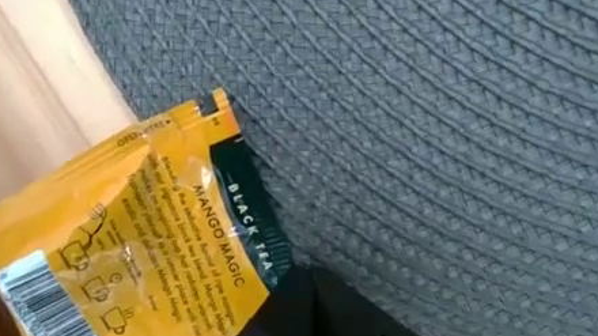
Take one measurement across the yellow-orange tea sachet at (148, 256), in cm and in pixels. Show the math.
Real size ≈ 6.5 cm
Opposite edges: (16, 323), (266, 198)
Size in the image = √((266 - 16)² + (323 - 198)²) = 280 px
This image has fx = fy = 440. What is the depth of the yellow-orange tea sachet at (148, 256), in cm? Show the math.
Distance from the camera = focal length · real size / size in the image = 440 · 6.5 / 280 = 10.2 cm
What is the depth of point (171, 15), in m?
0.10
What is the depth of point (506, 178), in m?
0.09
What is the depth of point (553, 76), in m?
0.09
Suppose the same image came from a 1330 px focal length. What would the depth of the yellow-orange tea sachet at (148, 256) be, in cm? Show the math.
Distance from the camera = focal length · real size / size in the image = 1330 · 6.5 / 280 = 30.9 cm
